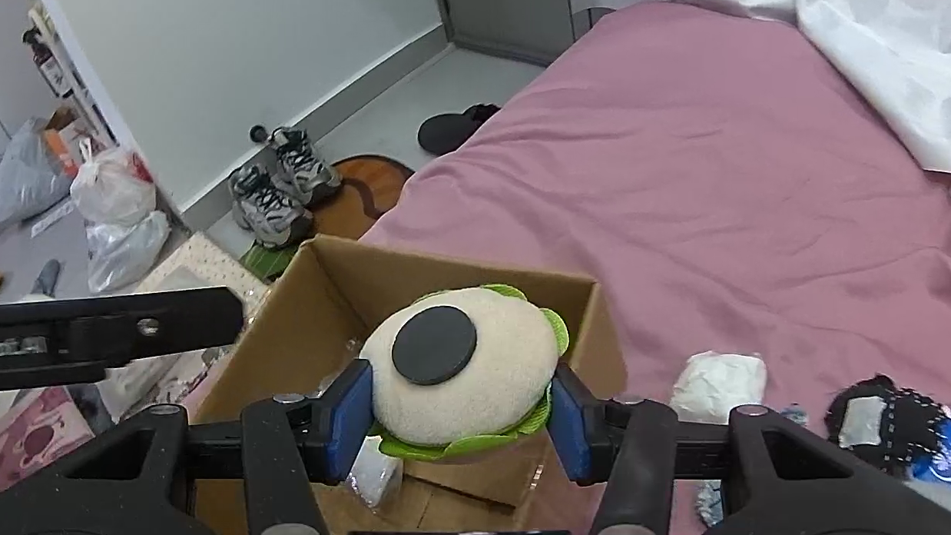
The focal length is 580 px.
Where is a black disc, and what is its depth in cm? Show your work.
Position in the image: (456, 361)
Opposite edges: (398, 373), (470, 319)
Apparent size = √((470 - 398)² + (373 - 319)²) = 90 px
Real size ≈ 2.2 cm
Depth = focal length · real size / apparent size = 580 · 2.2 / 90 = 14.2 cm
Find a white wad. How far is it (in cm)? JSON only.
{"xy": [721, 381], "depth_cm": 24.5}
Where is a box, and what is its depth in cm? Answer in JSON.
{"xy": [320, 297], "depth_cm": 29.7}
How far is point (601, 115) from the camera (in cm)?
45.2
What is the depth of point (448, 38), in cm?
165.4
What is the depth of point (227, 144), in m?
1.291
